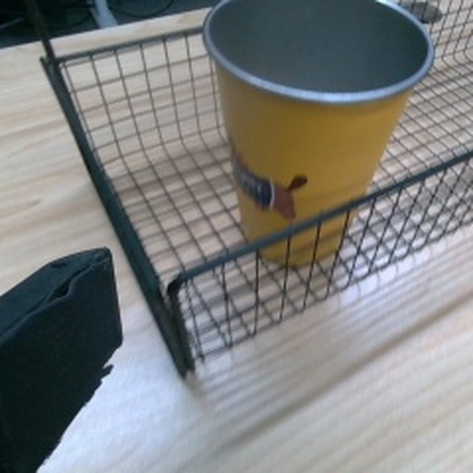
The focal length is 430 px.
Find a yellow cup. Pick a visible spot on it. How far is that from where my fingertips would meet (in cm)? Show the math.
Where the fingertips would meet: pixel (320, 265), depth ~ 11.4 cm
Yellow cup: pixel (322, 62), depth ~ 20.4 cm
Ahead = object depth - fingertip depth = 20.4 - 11.4 = 9.0 cm
Right of the fingertips ~ 0.9 cm
Down from the fingertips ~ -9.1 cm
Distance = sqrt(ahead**2 + right**2 + down**2) = sqrt(9.0**2 + 0.9**2 + (-9.1)**2) = 12.8 cm
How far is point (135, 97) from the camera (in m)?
0.312
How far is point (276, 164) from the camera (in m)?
0.163
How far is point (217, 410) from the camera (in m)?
0.184
